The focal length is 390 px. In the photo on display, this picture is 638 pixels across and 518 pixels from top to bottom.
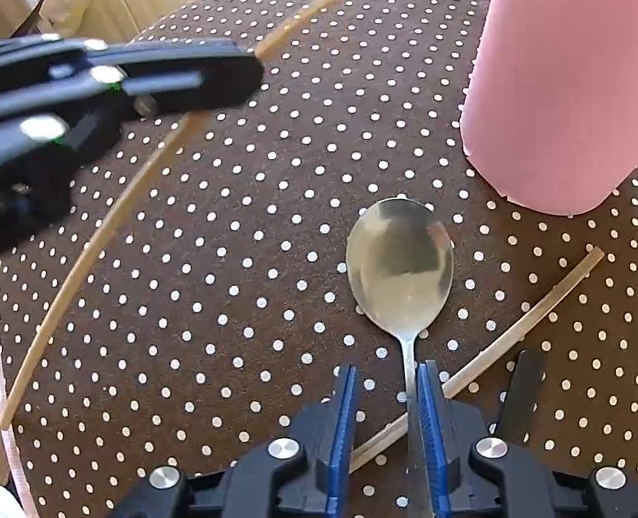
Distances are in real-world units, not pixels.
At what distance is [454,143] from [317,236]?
0.254 ft

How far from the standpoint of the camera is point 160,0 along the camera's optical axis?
0.94 m

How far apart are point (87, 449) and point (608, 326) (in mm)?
239

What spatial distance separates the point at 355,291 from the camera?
150 mm

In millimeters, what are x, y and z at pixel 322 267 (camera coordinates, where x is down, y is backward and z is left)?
(3, -156, -1)

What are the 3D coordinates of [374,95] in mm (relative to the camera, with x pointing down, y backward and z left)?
(-82, -183, -25)

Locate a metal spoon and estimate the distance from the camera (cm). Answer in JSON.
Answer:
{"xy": [401, 260], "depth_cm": 14.9}

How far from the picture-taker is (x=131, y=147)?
192mm

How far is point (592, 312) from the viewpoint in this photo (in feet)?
0.44

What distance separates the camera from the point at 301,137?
17.9cm

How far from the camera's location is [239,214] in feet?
0.55

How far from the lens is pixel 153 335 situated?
0.15 m

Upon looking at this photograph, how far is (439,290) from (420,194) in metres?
0.04

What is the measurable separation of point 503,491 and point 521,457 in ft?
0.04

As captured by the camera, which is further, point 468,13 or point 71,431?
point 468,13

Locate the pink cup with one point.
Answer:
(582, 77)

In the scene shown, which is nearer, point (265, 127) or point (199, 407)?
point (199, 407)

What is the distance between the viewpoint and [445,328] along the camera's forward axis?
0.465ft

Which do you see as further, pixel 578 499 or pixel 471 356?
pixel 471 356
